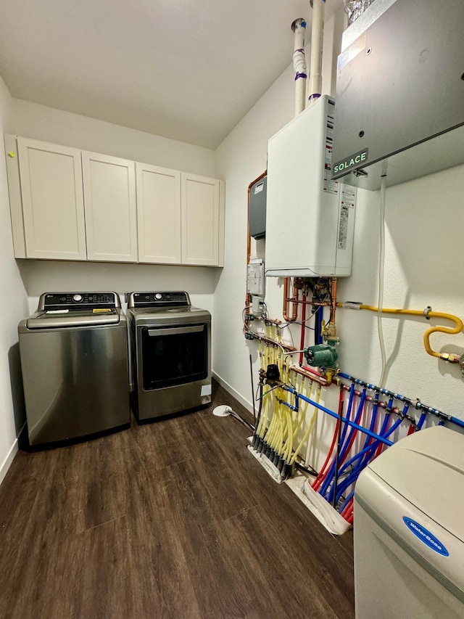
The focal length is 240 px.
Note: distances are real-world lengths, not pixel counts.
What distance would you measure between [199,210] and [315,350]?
1.94 meters

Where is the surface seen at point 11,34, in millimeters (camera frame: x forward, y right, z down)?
(1493, -1353, -1685)

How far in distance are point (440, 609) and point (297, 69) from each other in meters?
2.23

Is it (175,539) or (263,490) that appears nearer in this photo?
(175,539)

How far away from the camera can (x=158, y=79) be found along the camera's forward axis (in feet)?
6.01

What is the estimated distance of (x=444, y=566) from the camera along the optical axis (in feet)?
1.55

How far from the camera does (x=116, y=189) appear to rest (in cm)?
220

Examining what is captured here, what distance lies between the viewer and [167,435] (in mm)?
2020

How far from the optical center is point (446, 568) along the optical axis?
0.47 metres

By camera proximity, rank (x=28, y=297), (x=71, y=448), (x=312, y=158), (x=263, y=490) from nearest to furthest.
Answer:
(x=312, y=158) < (x=263, y=490) < (x=71, y=448) < (x=28, y=297)

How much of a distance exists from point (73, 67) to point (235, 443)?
3.01m

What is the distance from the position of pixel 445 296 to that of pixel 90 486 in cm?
213

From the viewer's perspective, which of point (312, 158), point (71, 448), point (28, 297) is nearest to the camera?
point (312, 158)

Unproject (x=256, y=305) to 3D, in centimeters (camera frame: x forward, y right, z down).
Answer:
(209, 21, -3)

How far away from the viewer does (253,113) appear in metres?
2.10

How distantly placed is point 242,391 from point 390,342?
163cm

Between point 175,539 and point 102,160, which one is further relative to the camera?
point 102,160

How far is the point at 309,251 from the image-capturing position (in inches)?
47.8

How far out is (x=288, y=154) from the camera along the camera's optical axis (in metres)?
1.32

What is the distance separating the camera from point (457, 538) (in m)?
0.48

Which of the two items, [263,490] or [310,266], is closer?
[310,266]

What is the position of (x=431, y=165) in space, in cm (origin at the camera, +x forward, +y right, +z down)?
(91, 75, -54)

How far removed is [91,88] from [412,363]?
2.88 m
